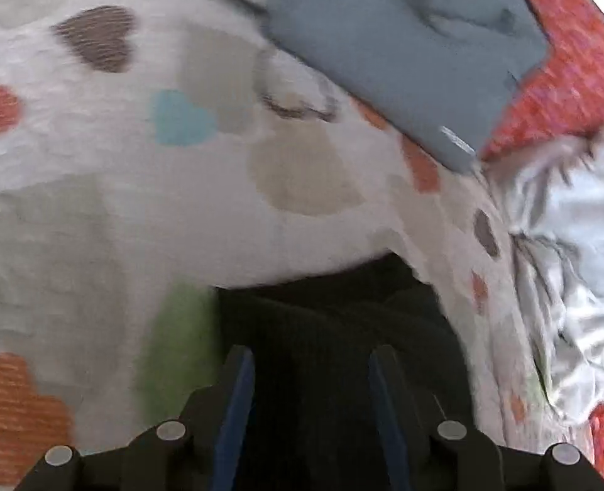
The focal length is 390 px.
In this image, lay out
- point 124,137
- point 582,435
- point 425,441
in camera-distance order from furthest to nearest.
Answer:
point 582,435 > point 124,137 > point 425,441

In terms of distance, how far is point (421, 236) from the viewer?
401 millimetres

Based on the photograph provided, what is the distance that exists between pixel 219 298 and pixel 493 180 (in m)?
0.632

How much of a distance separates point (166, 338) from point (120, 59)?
200 mm

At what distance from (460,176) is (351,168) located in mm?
285

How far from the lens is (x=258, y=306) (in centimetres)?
20.8

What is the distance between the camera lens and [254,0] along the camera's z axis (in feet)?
1.124

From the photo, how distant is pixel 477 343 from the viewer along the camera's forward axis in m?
0.412

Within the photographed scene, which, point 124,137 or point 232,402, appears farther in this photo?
point 124,137

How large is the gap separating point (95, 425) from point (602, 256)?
2.405ft

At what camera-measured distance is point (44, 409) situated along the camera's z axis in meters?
0.129

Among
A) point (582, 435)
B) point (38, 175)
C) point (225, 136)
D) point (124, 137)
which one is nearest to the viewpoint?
point (38, 175)

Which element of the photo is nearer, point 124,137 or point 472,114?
point 124,137

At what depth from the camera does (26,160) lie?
0.554ft

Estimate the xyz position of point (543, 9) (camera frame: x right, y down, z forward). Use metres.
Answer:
(0.350, -0.351, 0.405)

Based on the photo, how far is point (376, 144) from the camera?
41.5 centimetres

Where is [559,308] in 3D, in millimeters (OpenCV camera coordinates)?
(423, 101, 528)

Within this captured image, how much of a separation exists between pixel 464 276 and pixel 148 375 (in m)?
0.391

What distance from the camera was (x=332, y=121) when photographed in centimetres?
37.2

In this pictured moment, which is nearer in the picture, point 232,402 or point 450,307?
point 232,402

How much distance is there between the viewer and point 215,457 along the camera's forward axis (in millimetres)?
71

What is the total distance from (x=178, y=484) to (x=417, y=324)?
224 millimetres

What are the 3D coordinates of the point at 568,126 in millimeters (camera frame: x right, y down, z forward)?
(517, -238, 597)
